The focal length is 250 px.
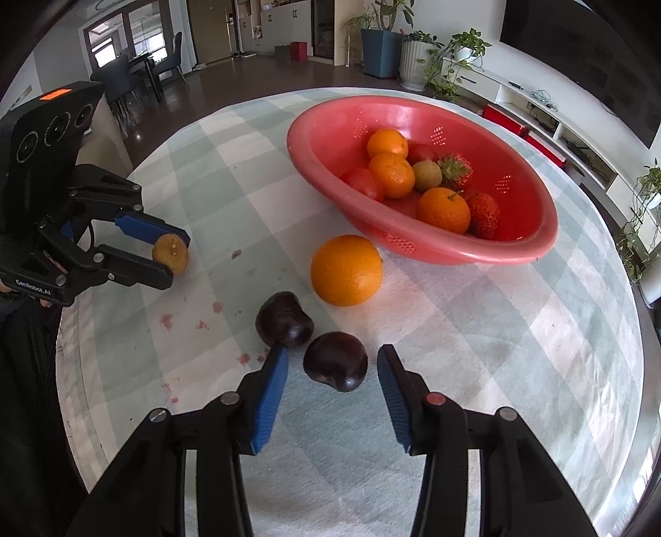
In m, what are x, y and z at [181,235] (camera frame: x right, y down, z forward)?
(-0.101, -0.035, 0.147)

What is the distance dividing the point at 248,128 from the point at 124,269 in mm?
236

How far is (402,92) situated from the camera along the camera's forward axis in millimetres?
345

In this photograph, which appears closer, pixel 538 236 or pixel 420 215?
pixel 538 236

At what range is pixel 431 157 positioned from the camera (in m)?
0.19

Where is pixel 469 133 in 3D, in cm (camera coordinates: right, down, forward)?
(13.0, -14.4, 18.0)

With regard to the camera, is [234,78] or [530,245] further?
[234,78]

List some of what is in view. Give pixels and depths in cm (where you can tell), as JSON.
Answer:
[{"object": "greenish-brown fruit", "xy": [426, 176], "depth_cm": 17.6}, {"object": "large loose orange", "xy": [346, 271], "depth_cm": 12.2}, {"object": "round table", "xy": [517, 351], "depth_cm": 12.8}, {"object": "low white cabinet", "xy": [578, 136]}, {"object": "small yellow-brown fruit", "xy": [172, 259], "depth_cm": 12.9}, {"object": "red basket", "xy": [455, 252], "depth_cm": 9.4}]

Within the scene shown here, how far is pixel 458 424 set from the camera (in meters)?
0.06

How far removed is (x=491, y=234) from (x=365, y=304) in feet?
0.35

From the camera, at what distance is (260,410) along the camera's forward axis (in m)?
0.07

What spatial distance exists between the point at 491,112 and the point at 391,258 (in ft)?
6.87

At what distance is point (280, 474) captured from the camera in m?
0.10

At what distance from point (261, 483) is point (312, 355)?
0.07 m

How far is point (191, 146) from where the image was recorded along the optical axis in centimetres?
24.5

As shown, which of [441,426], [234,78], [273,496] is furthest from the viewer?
[234,78]

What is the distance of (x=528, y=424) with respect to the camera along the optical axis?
4.09 inches

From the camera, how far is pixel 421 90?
62.74 inches
